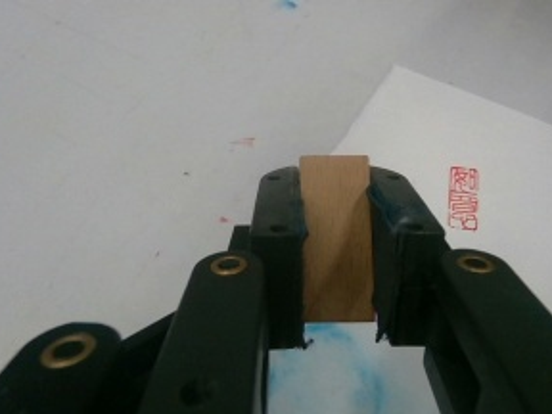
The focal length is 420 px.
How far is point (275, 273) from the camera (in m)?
0.082
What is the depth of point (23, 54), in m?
0.237
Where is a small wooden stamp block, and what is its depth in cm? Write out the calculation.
Position in the image: (336, 236)
Edge pixels: (335, 155), (339, 320)
Size in the image = sqrt((339 - 335)^2 + (320 - 155)^2) = 165 px
Real size ≈ 3.9 cm
Depth = focal length * real size / size in the image = 420 * 3.9 / 165 = 9.9 cm
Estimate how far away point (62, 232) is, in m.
0.195
